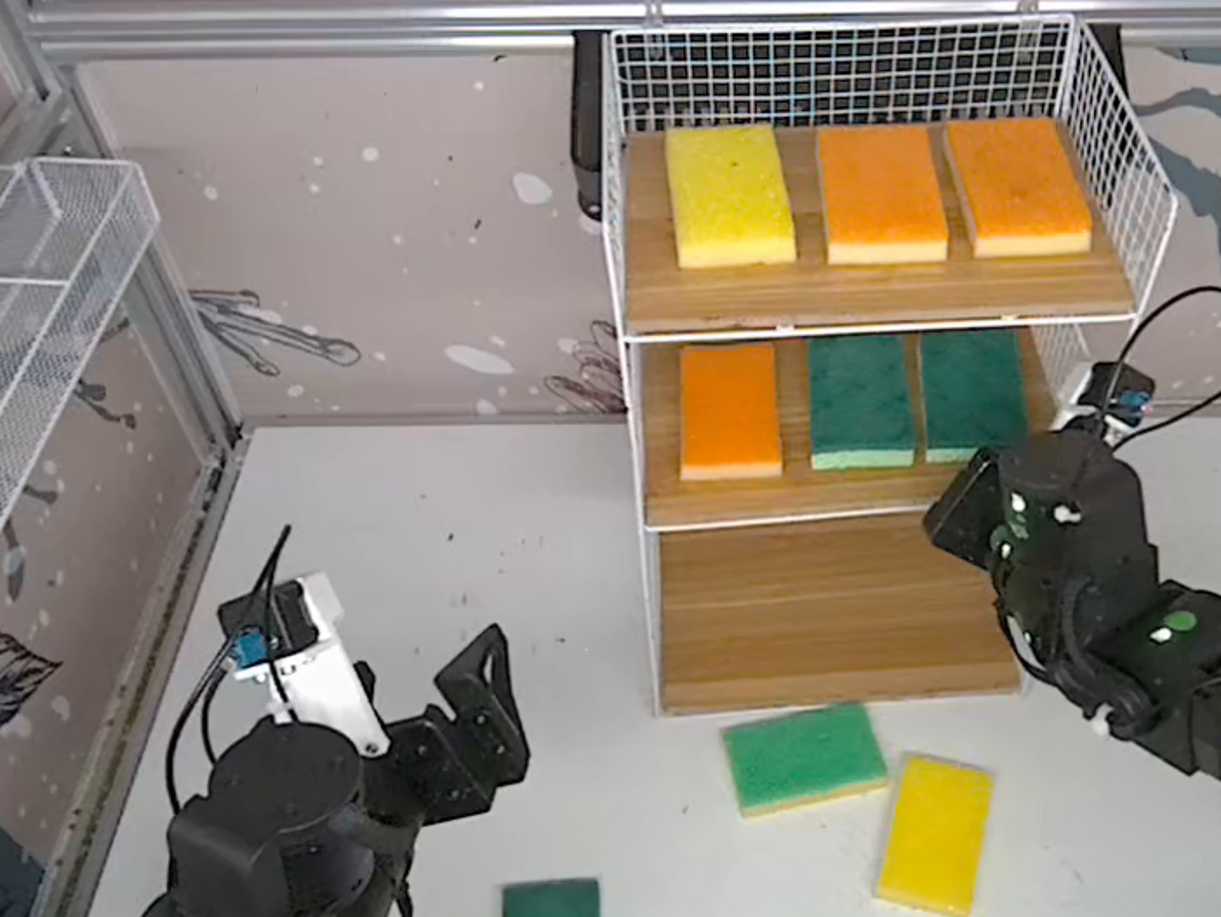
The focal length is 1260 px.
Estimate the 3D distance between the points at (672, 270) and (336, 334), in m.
0.590
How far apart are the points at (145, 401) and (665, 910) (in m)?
0.682
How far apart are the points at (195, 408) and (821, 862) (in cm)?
74.7
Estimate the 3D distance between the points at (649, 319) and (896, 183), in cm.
17.9
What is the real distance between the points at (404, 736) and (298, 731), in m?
0.083
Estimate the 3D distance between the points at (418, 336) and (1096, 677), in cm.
81.2
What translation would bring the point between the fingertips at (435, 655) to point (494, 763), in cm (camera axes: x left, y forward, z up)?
-4.7, -6.8, -4.6
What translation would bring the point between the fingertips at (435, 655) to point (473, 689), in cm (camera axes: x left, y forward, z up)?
-4.1, -8.7, -0.8
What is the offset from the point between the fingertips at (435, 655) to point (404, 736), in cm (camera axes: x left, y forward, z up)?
-1.2, -10.4, -2.7
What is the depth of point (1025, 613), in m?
0.668
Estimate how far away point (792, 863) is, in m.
0.954
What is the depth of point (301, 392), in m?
1.255
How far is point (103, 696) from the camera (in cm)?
109.4
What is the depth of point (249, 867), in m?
0.458
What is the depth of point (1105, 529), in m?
0.619
